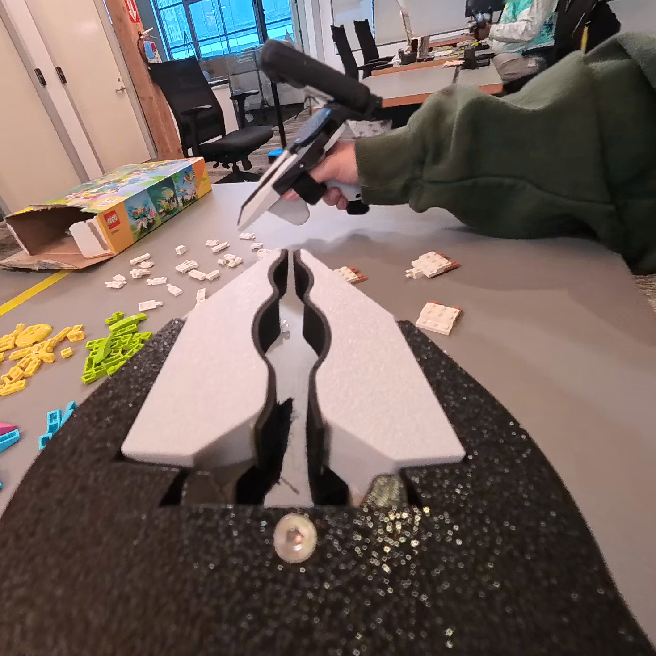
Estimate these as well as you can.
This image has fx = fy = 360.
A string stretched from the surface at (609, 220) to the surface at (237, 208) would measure 0.444 metres.
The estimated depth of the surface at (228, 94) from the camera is 3.970 metres.
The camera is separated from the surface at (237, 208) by 0.534 metres.
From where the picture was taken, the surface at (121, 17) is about 2.513 metres away.
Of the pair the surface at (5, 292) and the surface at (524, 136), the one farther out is the surface at (5, 292).
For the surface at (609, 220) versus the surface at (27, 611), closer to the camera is the surface at (27, 611).
